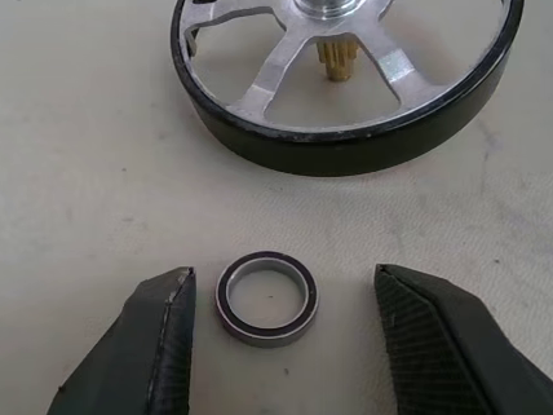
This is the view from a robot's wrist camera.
Of the spot at (479, 316) and the spot at (62, 190), which has the smaller depth? -> The spot at (479, 316)
Estimate the distance that separates the spot at (270, 162) and the brass pinion located at (336, 58). Answer in mm. -> Approx. 27 mm
How far is the spot at (479, 316) to the spot at (446, 357), in mm? -> Approx. 11 mm
Find which of the spot at (365, 405) and the spot at (71, 133) lies farther from the camera. -> The spot at (71, 133)
Which is farther out, the brass pinion located at (336, 58) or the spot at (446, 357)? -> The brass pinion located at (336, 58)
Say how far the spot at (365, 405) is from the spot at (62, 190). Answer in mm. -> Approx. 81 mm
Of the spot at (239, 375) and the spot at (270, 162), which lies nearer to the camera? -> The spot at (239, 375)
